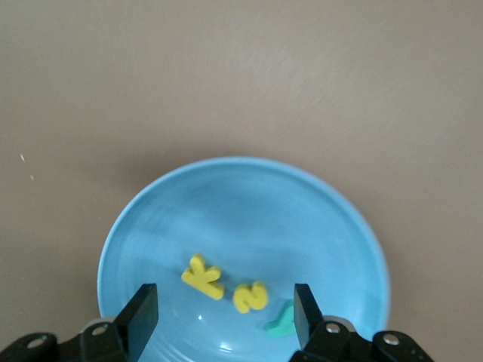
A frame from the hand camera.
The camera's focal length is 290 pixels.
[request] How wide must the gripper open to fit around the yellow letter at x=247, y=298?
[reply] 1.8 cm
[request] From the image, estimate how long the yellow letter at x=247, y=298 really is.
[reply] 2.5 cm
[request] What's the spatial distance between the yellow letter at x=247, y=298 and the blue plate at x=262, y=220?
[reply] 5.9 cm
